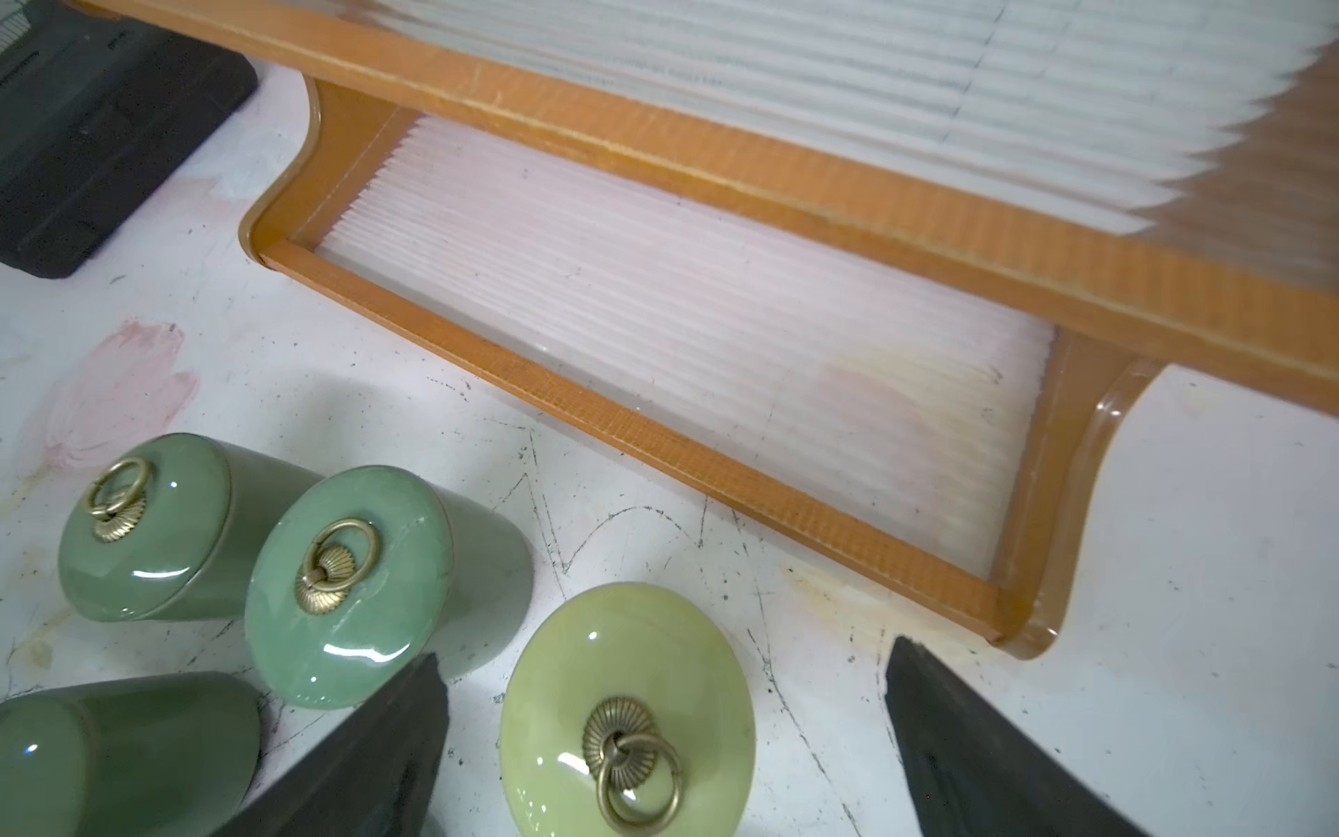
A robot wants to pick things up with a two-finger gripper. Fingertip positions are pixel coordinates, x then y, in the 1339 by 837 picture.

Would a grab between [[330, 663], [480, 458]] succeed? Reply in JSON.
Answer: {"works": false, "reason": "finger_hits_object"}

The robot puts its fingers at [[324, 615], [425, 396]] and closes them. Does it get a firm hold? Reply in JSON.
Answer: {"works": false, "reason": "finger_hits_object"}

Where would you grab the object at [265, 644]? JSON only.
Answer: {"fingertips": [[345, 718], [404, 460]]}

